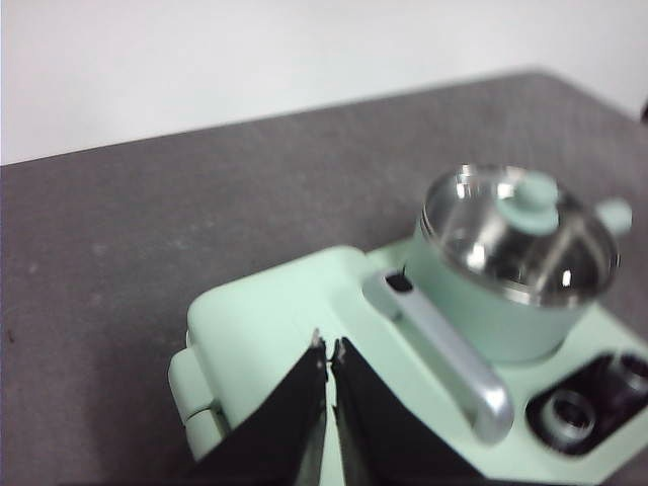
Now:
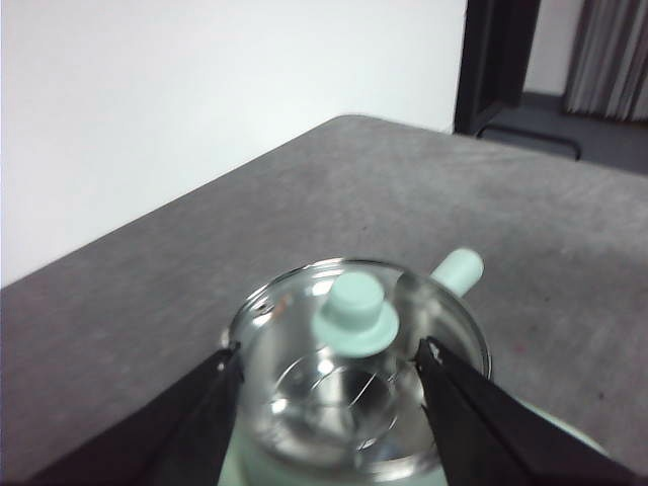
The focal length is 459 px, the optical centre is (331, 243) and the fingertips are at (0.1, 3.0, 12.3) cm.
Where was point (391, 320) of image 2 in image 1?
[553, 218]
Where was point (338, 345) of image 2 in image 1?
[511, 220]
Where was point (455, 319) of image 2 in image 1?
[597, 241]
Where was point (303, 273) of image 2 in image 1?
[495, 171]
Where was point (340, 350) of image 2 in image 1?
[511, 223]
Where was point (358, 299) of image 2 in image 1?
[539, 192]
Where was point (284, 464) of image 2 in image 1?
[458, 269]
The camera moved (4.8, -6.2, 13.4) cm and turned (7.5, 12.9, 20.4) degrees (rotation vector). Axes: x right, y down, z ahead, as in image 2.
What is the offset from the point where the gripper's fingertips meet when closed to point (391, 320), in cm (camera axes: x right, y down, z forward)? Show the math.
Same point in image 1: (553, 218)
Lens distortion: small
Corrected for the turn = (553, 218) rotated by (-7.5, -12.9, -20.4) degrees = (427, 224)
Disparity in y = 224 − 320 = -96 px
Pixels from centre = 224 − 243 = -19 px
Depth = (focal length × move down − pixels from centre × move ahead) ÷ disparity = (459 × (-6.2) − (-19) × 13.4) ÷ (-96) = (-2845.8 − (-254.6)) ÷ (-96) = -2591.2 ÷ (-96) = 27.0 cm
Right of the camera = (x − centre x) × depth ÷ focal length = (391 − 331) × 27.0 ÷ 459 = 3.5 cm
Down from the camera = (y − centre y) × depth ÷ focal length = (320 − 243) × 27.0 ÷ 459 = 4.5 cm
From the fingertips = (right, down, depth) − fingertips = (3.5, 4.5, 27.0) − (0.1, 3.0, 12.3) = (3.4, 1.5, 14.7) cm
Between the fingers? no
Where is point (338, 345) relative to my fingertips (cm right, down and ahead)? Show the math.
Same point in image 1: (511, 220)
Lens distortion: small
Corrected for the turn = (511, 220) rotated by (-7.5, -12.9, -20.4) degrees = (393, 239)
Disparity in y = 239 − 345 = -106 px
Pixels from centre = 239 − 243 = -4 px
Depth = (focal length × move down − pixels from centre × move ahead) ÷ disparity = (459 × (-6.2) − (-4) × 13.4) ÷ (-106) = (-2845.8 − (-53.6)) ÷ (-106) = -2792.2 ÷ (-106) = 26.3 cm
Right of the camera = (x − centre x) × depth ÷ focal length = (338 − 331) × 26.3 ÷ 459 = 0.4 cm
Down from the camera = (y − centre y) × depth ÷ focal length = (345 − 243) × 26.3 ÷ 459 = 5.8 cm
From the fingertips = (right, down, depth) − fingertips = (0.4, 5.8, 26.3) − (0.1, 3.0, 12.3) = (0.3, 2.8, 14.0) cm
Between the fingers? no
